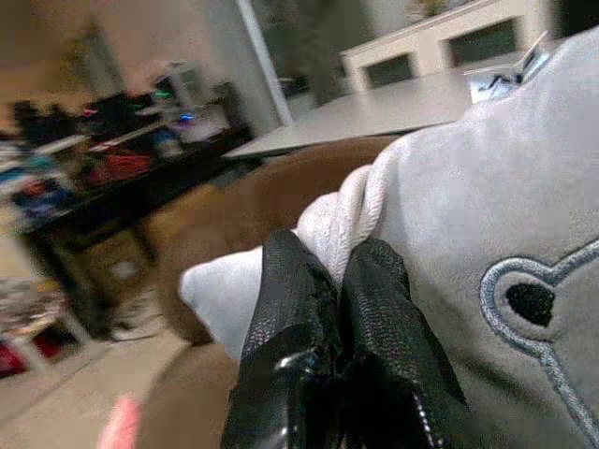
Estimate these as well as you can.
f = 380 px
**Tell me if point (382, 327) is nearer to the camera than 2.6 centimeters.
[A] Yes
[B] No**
B

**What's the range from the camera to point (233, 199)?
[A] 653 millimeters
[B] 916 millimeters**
B

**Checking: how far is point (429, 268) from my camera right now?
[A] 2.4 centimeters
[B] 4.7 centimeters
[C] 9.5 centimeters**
C

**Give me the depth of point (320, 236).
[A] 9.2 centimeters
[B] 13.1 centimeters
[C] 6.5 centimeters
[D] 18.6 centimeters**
A

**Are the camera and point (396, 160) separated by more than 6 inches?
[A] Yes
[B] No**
B

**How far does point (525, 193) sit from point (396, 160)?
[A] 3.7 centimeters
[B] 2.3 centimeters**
A

